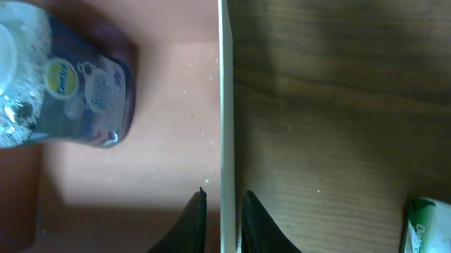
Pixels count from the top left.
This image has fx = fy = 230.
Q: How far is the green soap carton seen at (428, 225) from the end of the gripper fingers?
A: 155 millimetres away.
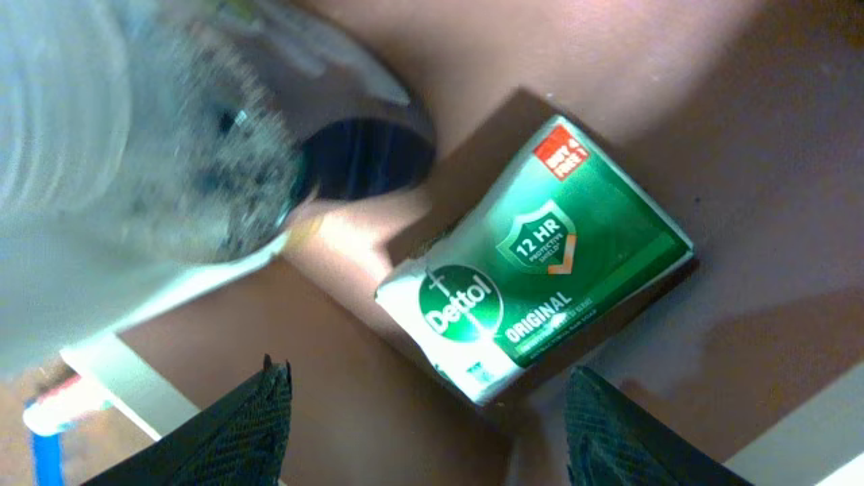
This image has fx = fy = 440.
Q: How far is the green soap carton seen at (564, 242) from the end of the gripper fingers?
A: 58 millimetres away.
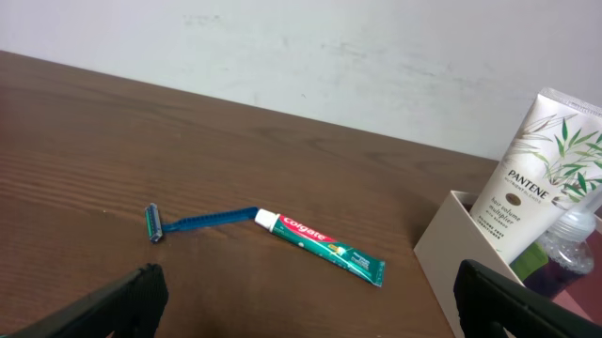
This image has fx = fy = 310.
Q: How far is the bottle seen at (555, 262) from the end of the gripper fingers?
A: 270 millimetres away.
